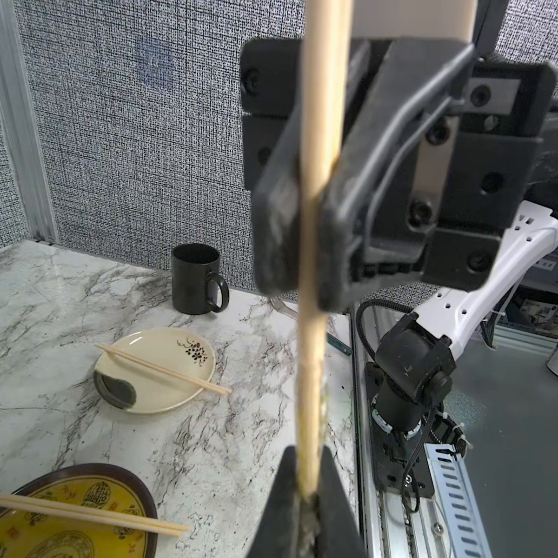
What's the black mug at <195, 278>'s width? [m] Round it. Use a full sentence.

Measured across, the black mug at <195, 278> comes to 0.09 metres.

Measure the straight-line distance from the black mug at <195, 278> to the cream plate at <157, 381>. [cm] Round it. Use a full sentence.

The cream plate at <157, 381> lies at a distance from the black mug at <195, 278> of about 17 centimetres.

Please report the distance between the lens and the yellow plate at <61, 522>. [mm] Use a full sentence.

From the lens, the yellow plate at <61, 522> is about 271 millimetres away.

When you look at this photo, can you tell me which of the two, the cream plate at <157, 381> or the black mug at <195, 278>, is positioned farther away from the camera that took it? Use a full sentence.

Of the cream plate at <157, 381> and the black mug at <195, 278>, the one farther from the camera is the black mug.

